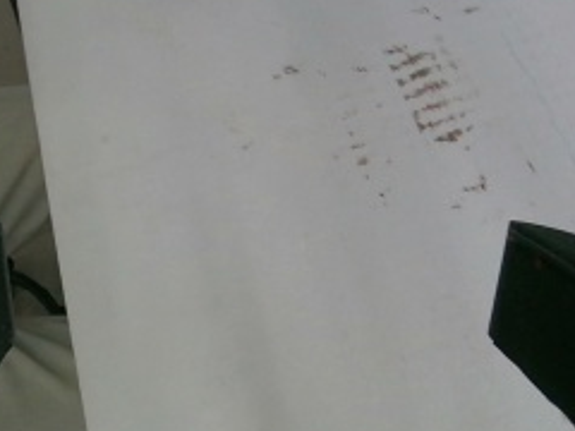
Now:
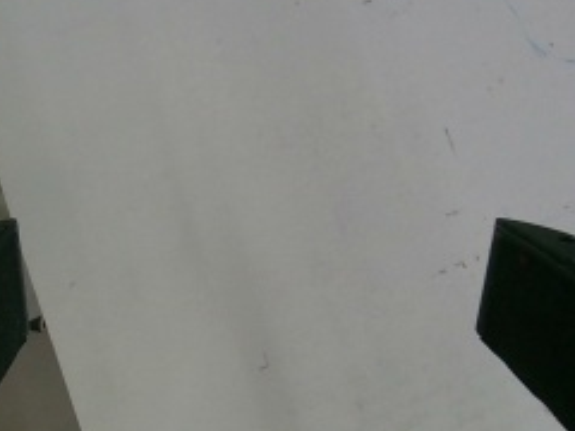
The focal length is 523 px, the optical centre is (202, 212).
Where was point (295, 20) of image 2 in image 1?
[383, 220]
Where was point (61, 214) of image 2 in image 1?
[133, 401]
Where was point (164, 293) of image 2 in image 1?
out of view
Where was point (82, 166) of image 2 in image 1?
[160, 352]
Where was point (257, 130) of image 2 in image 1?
[341, 330]
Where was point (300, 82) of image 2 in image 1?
[387, 283]
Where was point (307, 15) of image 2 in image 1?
[395, 216]
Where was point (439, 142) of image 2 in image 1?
hidden
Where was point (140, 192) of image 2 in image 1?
[216, 386]
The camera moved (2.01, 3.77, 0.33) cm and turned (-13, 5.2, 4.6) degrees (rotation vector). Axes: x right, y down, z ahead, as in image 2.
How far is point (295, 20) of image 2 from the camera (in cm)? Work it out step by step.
Match in image 1: (383, 220)
Lens distortion: small
With the camera's turn undone = (383, 220) rotated by (13, -5.2, -4.6) degrees = (330, 88)
Shift in y = 88 - 20 = 68 px
Pixels from centre = 88 - 212 = -124 px
Depth = (focal length * move down - pixels from centre * move ahead) / shift = (523 * 3.77 - (-124) * 0.33) / 68 = (1971.71 - (-40.92)) / 68 = 2012.63 / 68 = 29.6 cm
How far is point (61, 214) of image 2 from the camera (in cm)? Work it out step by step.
Match in image 1: (133, 401)
Lens distortion: small
With the camera's turn undone = (133, 401) rotated by (13, -5.2, -4.6) degrees = (99, 283)
Shift in y = 283 - 214 = 69 px
Pixels from centre = 283 - 212 = 71 px
Depth = (focal length * move down - pixels from centre * move ahead) / shift = (523 * 3.77 - 71 * 0.33) / 69 = (1971.71 - 23.43) / 69 = 1948.28 / 69 = 28.2 cm
